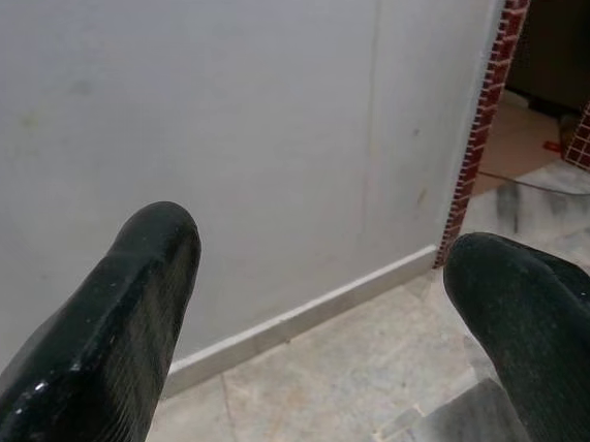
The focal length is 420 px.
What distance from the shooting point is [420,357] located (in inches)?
38.58

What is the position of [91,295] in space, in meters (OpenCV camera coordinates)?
(-0.031, 0.011, 0.065)

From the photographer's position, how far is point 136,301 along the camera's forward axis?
6.6 cm

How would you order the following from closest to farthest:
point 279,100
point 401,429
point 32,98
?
point 32,98
point 279,100
point 401,429

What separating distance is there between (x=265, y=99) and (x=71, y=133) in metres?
0.278

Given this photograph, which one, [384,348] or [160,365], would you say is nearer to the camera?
[160,365]

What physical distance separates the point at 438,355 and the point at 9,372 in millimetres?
1040

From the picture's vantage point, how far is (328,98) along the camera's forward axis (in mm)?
723

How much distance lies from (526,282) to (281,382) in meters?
0.933

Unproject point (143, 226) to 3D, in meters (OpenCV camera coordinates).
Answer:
(-0.032, 0.001, 0.088)

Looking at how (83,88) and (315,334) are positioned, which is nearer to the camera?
(83,88)

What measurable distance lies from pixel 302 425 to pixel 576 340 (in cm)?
90.3

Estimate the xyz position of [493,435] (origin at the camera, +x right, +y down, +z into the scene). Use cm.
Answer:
(40.7, 44.0, 85.6)

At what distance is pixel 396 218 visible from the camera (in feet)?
3.254

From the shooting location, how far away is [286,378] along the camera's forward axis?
945 millimetres

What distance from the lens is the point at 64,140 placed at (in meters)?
0.545

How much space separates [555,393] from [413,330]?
1.027 metres

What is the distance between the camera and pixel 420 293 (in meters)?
1.123

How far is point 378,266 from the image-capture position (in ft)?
3.506

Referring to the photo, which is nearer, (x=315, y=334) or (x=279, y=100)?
(x=279, y=100)

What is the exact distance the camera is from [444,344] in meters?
1.005

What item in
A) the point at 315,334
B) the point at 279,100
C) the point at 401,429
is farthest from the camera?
the point at 315,334
